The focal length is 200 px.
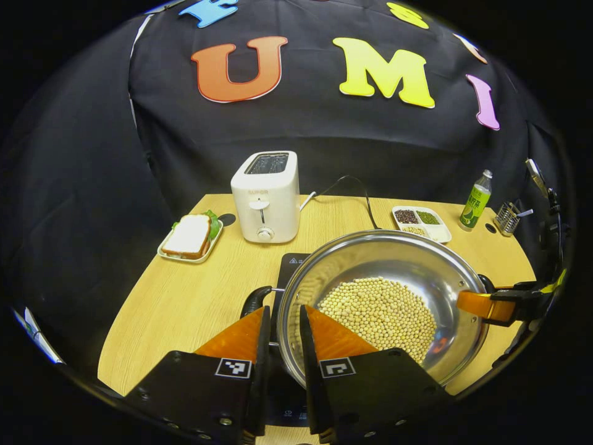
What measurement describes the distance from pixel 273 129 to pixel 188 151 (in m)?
0.293

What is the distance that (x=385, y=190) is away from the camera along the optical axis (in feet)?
2.051

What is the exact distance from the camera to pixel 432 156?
0.538 m

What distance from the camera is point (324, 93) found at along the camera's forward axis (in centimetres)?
45.4

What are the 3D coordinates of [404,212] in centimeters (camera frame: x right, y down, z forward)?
(29.7, -3.1, 48.4)

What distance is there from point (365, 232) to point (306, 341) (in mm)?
164

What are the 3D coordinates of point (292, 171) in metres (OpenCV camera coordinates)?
(-0.007, -0.109, 0.361)

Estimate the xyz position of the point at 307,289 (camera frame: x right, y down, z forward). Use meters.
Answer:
(0.012, 0.079, 0.193)

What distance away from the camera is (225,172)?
59.7 centimetres

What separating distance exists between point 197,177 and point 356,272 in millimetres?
609

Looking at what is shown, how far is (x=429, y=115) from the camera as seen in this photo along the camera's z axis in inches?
17.83

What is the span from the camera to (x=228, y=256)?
1.221 ft

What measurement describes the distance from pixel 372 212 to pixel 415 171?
28.0cm

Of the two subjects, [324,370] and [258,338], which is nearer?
[324,370]

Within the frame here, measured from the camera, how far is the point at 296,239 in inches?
16.55

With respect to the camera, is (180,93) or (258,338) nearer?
(258,338)

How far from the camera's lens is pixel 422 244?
21.9 cm

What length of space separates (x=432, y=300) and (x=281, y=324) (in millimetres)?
219

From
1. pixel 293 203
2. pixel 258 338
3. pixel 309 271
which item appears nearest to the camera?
pixel 258 338

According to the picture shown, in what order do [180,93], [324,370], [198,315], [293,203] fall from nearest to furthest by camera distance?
[324,370] → [198,315] → [293,203] → [180,93]

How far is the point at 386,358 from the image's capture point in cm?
6.6

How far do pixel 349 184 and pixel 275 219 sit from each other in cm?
35.4

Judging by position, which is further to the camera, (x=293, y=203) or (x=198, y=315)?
(x=293, y=203)
